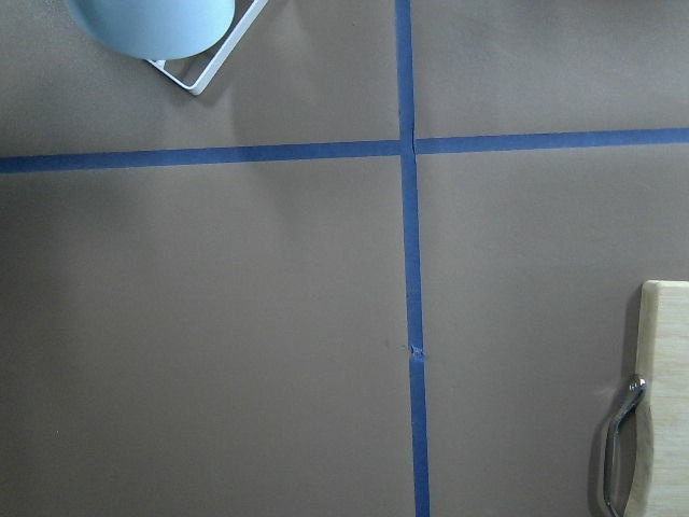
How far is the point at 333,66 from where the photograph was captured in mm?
318

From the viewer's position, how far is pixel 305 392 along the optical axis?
12.96 inches

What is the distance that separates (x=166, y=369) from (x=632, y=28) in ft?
1.227

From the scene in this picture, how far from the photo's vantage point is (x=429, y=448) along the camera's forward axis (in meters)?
0.333

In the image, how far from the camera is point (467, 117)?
0.322 m

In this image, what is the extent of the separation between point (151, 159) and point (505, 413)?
0.283m

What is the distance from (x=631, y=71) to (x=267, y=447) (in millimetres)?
341

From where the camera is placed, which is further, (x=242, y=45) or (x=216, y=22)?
(x=242, y=45)

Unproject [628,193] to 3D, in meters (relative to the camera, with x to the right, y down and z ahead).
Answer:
(0.185, -0.045, 0.327)

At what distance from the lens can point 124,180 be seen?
319mm

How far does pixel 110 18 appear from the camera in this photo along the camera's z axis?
20.7 cm

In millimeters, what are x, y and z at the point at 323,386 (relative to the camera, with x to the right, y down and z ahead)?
(-14, 82, 329)

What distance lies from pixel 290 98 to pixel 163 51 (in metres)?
0.107

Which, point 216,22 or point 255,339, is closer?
point 216,22

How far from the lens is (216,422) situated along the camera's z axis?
32.9 cm

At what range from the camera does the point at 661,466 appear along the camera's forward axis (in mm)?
322

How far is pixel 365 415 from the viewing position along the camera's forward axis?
0.331 m

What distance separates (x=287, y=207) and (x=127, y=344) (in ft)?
0.449

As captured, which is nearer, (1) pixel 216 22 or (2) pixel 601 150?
(1) pixel 216 22

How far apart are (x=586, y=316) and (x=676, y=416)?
0.275 ft

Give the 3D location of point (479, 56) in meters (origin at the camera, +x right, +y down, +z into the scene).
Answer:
(0.086, -0.131, 0.320)
